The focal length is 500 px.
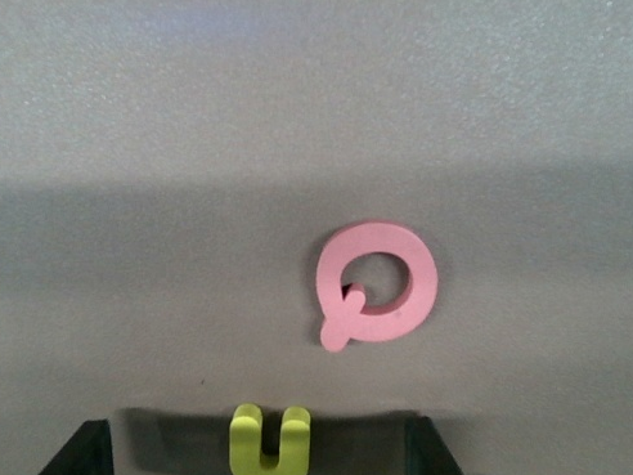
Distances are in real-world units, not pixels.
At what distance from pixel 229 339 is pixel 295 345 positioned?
19 mm

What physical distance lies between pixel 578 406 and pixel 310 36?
12.9 centimetres

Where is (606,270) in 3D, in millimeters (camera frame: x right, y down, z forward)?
(79, 9, 139)

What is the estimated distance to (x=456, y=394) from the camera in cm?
14.7

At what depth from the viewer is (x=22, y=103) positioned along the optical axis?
5.21 inches

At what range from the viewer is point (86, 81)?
13.1 cm

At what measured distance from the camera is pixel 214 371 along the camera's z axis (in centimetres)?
14.6

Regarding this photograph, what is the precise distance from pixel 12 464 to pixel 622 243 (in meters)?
0.194

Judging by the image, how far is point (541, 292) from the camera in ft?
0.461

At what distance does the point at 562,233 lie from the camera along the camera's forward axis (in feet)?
0.451

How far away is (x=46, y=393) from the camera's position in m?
0.148

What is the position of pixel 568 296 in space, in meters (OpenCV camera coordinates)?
(0.070, 0.016, 0.141)

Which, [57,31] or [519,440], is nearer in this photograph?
[57,31]

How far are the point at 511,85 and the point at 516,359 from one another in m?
0.076

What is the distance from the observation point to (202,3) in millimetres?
128

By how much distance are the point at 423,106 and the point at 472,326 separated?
2.47 inches

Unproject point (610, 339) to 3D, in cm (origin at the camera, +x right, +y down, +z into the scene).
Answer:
(8.3, 2.9, 14.3)

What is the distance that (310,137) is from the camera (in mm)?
134
